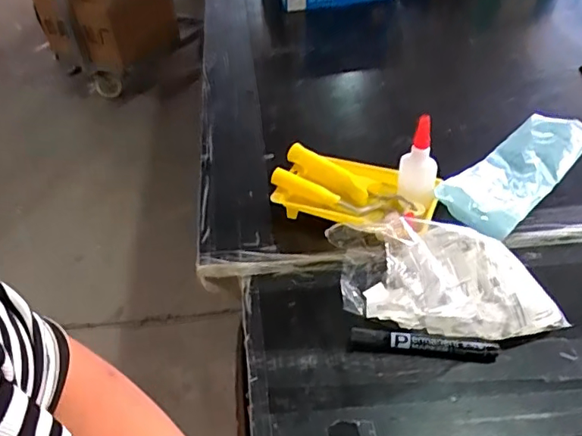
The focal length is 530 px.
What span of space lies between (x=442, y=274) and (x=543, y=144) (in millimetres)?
365

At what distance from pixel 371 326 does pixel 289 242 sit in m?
0.192

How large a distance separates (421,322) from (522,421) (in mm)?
122

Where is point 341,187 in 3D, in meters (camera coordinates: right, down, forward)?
(0.065, -0.040, 0.702)

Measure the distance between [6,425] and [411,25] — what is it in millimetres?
1192

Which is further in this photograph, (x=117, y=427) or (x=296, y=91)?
(x=296, y=91)

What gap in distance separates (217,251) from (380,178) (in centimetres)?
22.9

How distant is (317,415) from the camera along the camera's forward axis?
1.650 feet

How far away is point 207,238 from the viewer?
2.240 ft

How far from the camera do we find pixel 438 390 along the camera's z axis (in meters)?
0.524

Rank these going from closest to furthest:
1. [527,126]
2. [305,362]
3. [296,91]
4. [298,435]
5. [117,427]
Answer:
[117,427], [298,435], [305,362], [527,126], [296,91]

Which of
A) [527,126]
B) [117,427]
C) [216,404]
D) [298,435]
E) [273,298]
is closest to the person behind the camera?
[117,427]

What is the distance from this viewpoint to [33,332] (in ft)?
1.103

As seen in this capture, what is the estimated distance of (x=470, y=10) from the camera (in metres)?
1.252

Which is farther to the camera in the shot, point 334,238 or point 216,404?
point 216,404

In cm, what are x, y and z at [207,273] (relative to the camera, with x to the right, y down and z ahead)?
(-10.4, 6.9, 64.9)

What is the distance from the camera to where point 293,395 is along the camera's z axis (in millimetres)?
517

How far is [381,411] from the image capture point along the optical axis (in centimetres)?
50.7

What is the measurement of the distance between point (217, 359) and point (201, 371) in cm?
5.7

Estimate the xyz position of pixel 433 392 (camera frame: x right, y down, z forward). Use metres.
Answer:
(0.135, 0.167, 0.522)

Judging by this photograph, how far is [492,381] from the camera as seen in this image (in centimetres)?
52.9

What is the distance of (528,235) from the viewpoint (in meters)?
0.661

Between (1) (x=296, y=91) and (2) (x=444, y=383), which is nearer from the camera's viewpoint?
(2) (x=444, y=383)
